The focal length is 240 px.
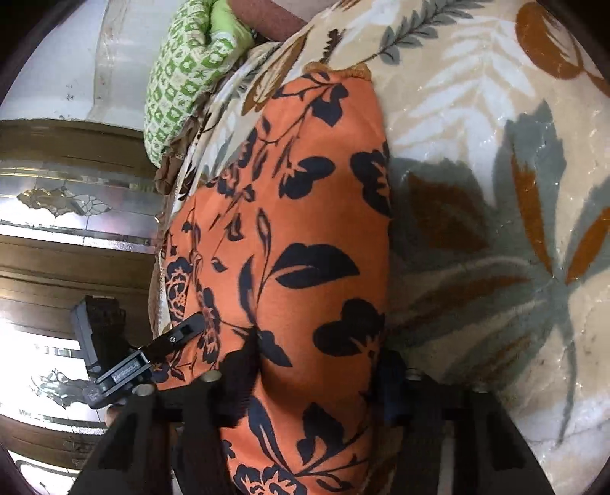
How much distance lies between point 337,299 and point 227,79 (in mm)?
471

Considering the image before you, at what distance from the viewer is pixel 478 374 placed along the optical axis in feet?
0.24

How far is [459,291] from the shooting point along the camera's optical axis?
8.5 centimetres

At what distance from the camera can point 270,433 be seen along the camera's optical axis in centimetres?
8.6

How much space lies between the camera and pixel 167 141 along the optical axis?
1.531 ft

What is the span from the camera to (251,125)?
26.0cm

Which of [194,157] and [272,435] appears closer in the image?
[272,435]

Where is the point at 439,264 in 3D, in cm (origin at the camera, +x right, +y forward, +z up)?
(5.8, 9.3, 0.1)

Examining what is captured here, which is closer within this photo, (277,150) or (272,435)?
(272,435)

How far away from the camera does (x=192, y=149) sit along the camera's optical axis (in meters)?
0.41

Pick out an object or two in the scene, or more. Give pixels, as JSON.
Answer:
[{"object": "green pillow", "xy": [183, 72]}]

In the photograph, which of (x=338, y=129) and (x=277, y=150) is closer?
(x=338, y=129)

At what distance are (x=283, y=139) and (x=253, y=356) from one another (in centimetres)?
10.7

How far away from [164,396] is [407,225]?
0.427 feet

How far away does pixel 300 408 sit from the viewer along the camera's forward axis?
0.08 metres

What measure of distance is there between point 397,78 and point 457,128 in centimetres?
6.4

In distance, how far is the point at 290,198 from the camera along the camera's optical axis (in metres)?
0.09

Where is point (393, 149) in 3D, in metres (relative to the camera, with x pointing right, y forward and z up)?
(0.048, 0.114, 0.067)
